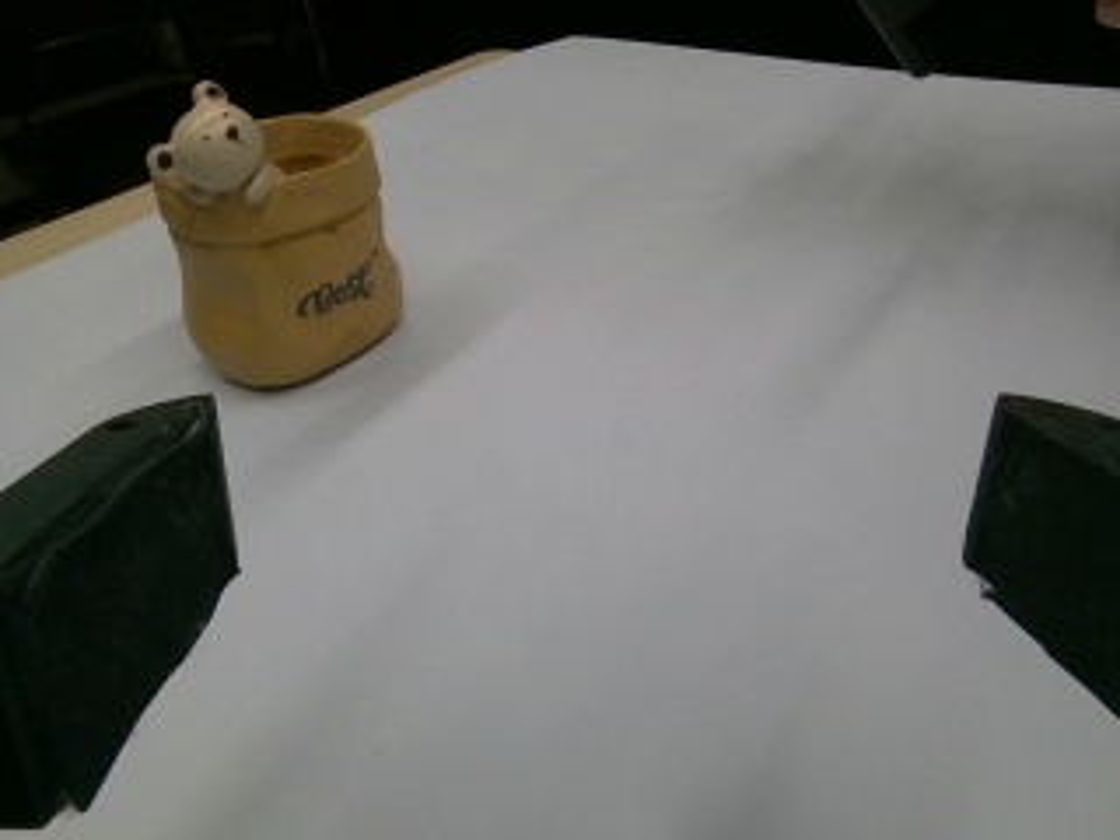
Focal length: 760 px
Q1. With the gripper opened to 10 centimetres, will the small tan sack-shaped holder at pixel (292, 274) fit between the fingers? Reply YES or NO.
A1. YES

